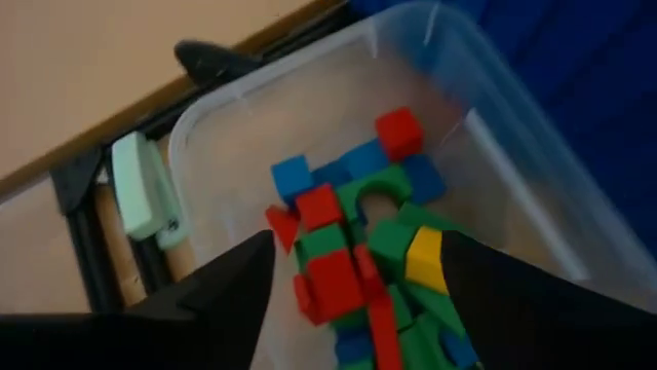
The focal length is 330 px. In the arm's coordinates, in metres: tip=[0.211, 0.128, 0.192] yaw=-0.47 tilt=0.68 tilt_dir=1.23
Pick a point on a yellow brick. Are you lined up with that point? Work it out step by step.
Yellow brick: at (423, 263)
Going straight down, the gripper lands at: (365, 273)
Offset right in the picture ≈ 0.040 m
Offset up in the picture ≈ 0.006 m
Picture right, in the arm's axes = (cos(yaw), sin(yaw)) = (cos(-0.47), sin(-0.47)) = (0.892, -0.453)
Picture up, in the arm's axes = (-sin(yaw), cos(yaw)) = (0.453, 0.892)
Move = offset right × picture right + offset up × picture up = 0.040 × (0.892, -0.453) + 0.006 × (0.453, 0.892) = (0.038, -0.013) m
Goal = tip + move = (0.211, 0.128) + (0.038, -0.013) = (0.249, 0.115) m
Distance to move = √(0.038² + (-0.013)²) = 0.040 m
Lined up (within 0.02 m)? 0.040 ≥ 0.02, so no
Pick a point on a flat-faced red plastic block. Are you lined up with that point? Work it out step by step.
Flat-faced red plastic block: at (330, 268)
Going straight down, the gripper lands at: (365, 273)
Offset right in the picture ≈ -0.026 m
Offset up in the picture ≈ 0.004 m
Picture right, in the arm's axes = (cos(yaw), sin(yaw)) = (cos(-0.47), sin(-0.47)) = (0.892, -0.453)
Picture up, in the arm's axes = (-sin(yaw), cos(yaw)) = (0.453, 0.892)
Move = offset right × picture right + offset up × picture up = -0.026 × (0.892, -0.453) + 0.004 × (0.453, 0.892) = (-0.021, 0.015) m
Goal = tip + move = (0.211, 0.128) + (-0.021, 0.015) = (0.190, 0.143) m
Distance to move = √((-0.021)² + 0.015²) = 0.026 m
Lined up (within 0.02 m)? 0.026 ≥ 0.02, so no
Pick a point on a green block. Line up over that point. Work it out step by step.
Green block: at (388, 181)
Going straight down, the gripper lands at: (365, 273)
Offset right in the picture ≈ 0.022 m
Offset up in the picture ≈ 0.076 m
Picture right, in the arm's axes = (cos(yaw), sin(yaw)) = (cos(-0.47), sin(-0.47)) = (0.892, -0.453)
Picture up, in the arm's axes = (-sin(yaw), cos(yaw)) = (0.453, 0.892)
Move = offset right × picture right + offset up × picture up = 0.022 × (0.892, -0.453) + 0.076 × (0.453, 0.892) = (0.054, 0.058) m
Goal = tip + move = (0.211, 0.128) + (0.054, 0.058) = (0.265, 0.186) m
Distance to move = √(0.054² + 0.058²) = 0.079 m
Lined up already (within 0.02 m)? 0.079 ≥ 0.02, so no
